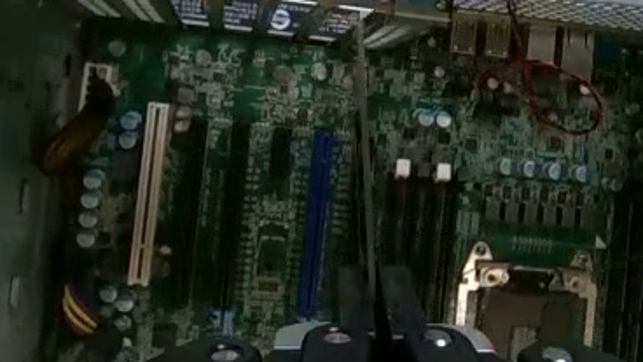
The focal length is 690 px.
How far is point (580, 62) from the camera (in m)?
0.337
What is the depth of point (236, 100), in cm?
34.6
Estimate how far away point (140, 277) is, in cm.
32.2
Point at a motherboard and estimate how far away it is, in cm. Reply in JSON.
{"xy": [215, 196], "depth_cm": 34.2}
